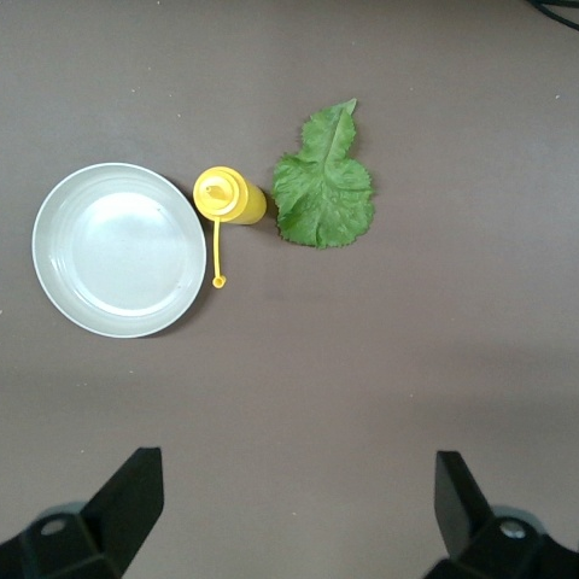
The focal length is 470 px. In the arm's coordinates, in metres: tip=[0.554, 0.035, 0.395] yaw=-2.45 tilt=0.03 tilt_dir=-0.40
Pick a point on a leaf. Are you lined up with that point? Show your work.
Leaf: pixel (321, 189)
Spot straight below the gripper: (325, 310)
Offset right in the image: about -0.003 m
Offset up in the image: about 0.140 m
Image right, in the arm's axes = (cos(yaw), sin(yaw)) = (cos(-2.45), sin(-2.45)) = (-0.770, -0.638)
Image up, in the arm's axes = (-sin(yaw), cos(yaw)) = (0.638, -0.770)
Move = offset right * image right + offset up * image up = -0.003 * (-0.770, -0.638) + 0.140 * (0.638, -0.770) = (0.092, -0.106) m
Goal = tip + move = (0.554, 0.035) + (0.092, -0.106) = (0.646, -0.071) m
Length of the move = sqrt(0.092^2 + (-0.106)^2) = 0.140 m
Lined up (within 0.02 m)? 0.140 >= 0.02, so no
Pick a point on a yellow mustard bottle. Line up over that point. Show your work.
Yellow mustard bottle: pixel (227, 198)
Spot straight below the gripper: (325, 310)
Offset right in the image: about -0.079 m
Offset up in the image: about 0.118 m
Image right, in the arm's axes = (cos(yaw), sin(yaw)) = (cos(-2.45), sin(-2.45)) = (-0.770, -0.638)
Image up, in the arm's axes = (-sin(yaw), cos(yaw)) = (0.638, -0.770)
Move = offset right * image right + offset up * image up = -0.079 * (-0.770, -0.638) + 0.118 * (0.638, -0.770) = (0.136, -0.040) m
Goal = tip + move = (0.554, 0.035) + (0.136, -0.040) = (0.690, -0.005) m
Length of the move = sqrt(0.136^2 + (-0.040)^2) = 0.142 m
Lined up before moving (within 0.02 m)? 0.142 >= 0.02, so no
